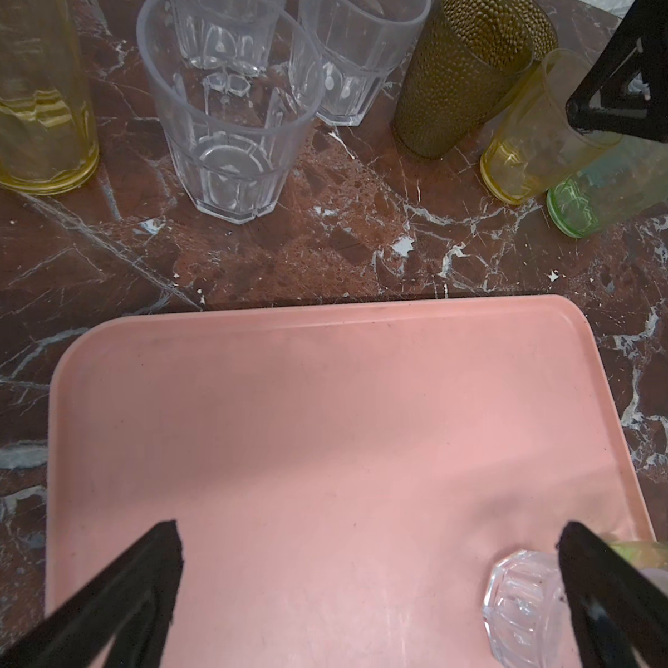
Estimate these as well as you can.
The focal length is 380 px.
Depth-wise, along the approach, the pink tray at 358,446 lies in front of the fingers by 121 millimetres.
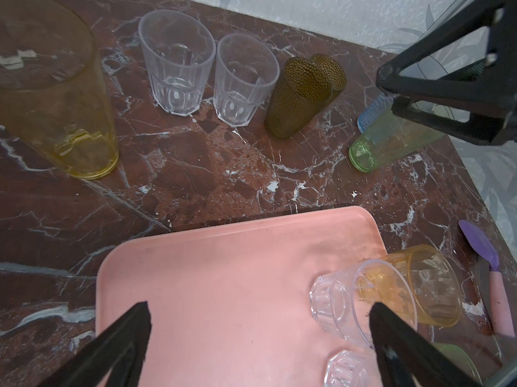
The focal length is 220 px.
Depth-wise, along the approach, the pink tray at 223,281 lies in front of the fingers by 125 millimetres.
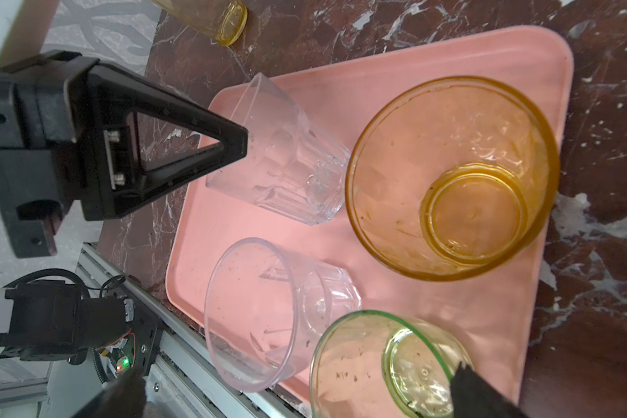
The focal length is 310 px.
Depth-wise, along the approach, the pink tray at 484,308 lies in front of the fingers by 78 millimetres.
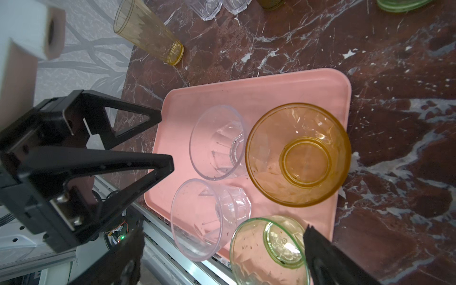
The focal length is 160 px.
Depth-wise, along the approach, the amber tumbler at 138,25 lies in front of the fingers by 338 millimetres.
